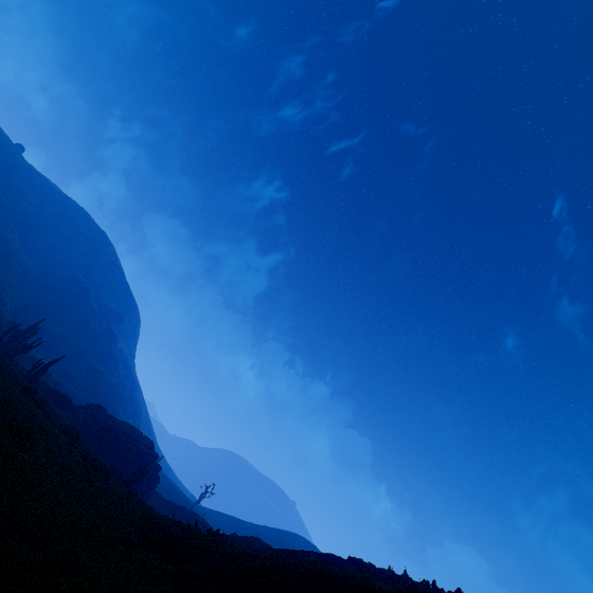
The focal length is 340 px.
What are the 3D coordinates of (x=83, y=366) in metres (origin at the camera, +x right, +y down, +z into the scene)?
(-46.79, 15.22, 73.37)

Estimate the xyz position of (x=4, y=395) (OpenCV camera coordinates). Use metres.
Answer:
(-11.51, 3.87, 13.17)

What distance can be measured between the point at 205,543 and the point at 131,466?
37.5 metres

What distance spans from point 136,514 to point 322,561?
26.0 feet

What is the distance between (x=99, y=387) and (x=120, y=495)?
69.6 metres

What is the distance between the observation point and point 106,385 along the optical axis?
77880mm

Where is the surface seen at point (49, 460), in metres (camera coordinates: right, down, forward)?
(-7.72, 5.07, 10.52)

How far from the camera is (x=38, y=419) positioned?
1597 cm

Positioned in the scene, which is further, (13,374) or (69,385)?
(69,385)

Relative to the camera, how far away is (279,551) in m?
15.5

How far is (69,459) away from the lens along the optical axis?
545 inches

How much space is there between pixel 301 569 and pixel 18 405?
13472 millimetres

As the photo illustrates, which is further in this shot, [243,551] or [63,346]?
[63,346]

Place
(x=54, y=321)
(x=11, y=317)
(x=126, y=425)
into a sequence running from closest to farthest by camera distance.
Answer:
(x=126, y=425)
(x=11, y=317)
(x=54, y=321)

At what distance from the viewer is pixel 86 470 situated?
1478cm

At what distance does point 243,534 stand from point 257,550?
80131 mm

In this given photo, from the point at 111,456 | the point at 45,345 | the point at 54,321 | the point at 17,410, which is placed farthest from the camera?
the point at 54,321

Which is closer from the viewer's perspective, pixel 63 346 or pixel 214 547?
pixel 214 547

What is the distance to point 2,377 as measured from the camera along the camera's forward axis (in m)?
17.4

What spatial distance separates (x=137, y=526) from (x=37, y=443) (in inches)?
190

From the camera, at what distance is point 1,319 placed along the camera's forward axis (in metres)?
53.8

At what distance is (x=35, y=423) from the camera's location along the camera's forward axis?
1431 centimetres

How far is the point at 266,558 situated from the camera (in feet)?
30.1
